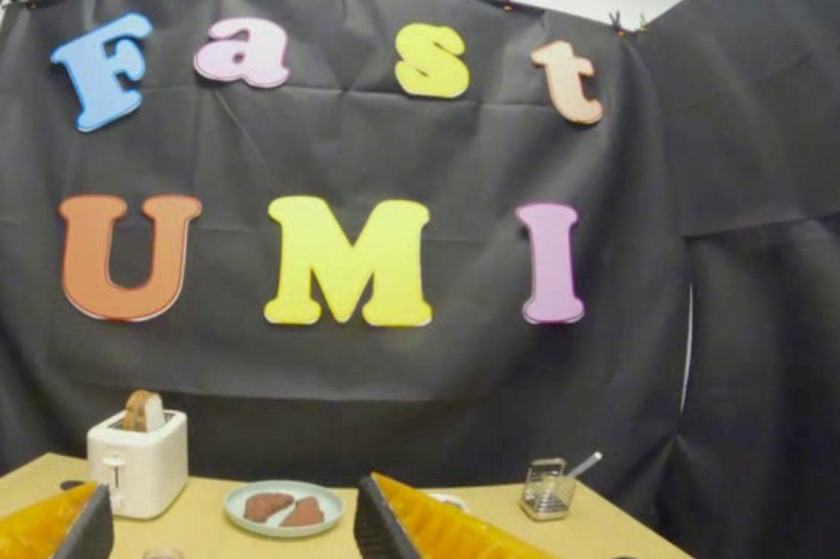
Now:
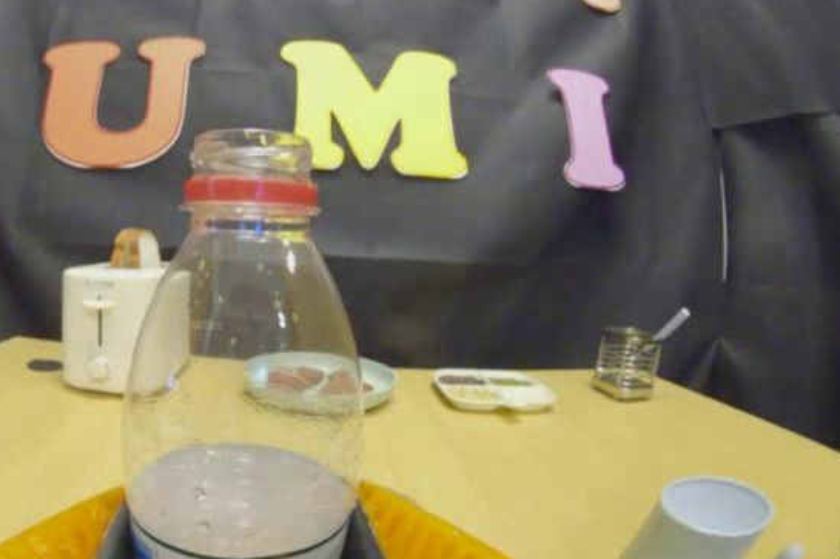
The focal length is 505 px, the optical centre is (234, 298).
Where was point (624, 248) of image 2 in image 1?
[581, 369]
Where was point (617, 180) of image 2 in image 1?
[575, 312]
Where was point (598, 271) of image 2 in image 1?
[553, 394]
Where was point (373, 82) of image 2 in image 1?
[350, 237]
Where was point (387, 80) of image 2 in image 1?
[363, 234]
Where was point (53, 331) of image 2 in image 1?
[77, 449]
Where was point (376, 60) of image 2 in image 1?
[355, 213]
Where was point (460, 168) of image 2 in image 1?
[424, 316]
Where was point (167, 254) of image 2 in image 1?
[170, 403]
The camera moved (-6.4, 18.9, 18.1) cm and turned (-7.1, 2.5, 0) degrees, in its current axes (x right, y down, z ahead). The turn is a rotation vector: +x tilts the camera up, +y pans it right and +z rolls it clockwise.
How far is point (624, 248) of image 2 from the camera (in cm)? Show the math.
In image 1: (581, 369)
Lens distortion: too large to triangulate
Depth by eye: about 82.8 cm
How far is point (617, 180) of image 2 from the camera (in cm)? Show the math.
In image 1: (575, 312)
Lens distortion: too large to triangulate
Depth by eye: about 82.2 cm
